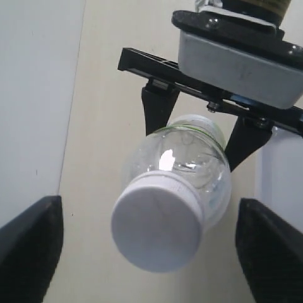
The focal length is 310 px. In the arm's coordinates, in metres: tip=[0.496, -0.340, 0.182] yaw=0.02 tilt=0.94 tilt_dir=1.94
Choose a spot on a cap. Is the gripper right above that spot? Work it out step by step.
Cap: at (157, 230)
Where the gripper would land: (154, 220)
Error right in the picture: about 0.001 m
Error up in the picture: about -0.004 m
Picture right, in the arm's axes = (cos(yaw), sin(yaw)) = (cos(0.02), sin(0.02)) = (1.000, 0.020)
Picture up, in the arm's axes = (-sin(yaw), cos(yaw)) = (-0.020, 1.000)
Move = error right * picture right + error up * picture up = 0.001 * (1.000, 0.020) + (-0.004) * (-0.020, 1.000) = (0.001, -0.004) m
Goal = tip + move = (0.496, -0.340) + (0.001, -0.004) = (0.497, -0.344) m
Distance to move = sqrt(0.001^2 + (-0.004)^2) = 0.004 m
Lined up (within 0.02 m)? 0.004 < 0.02, so yes
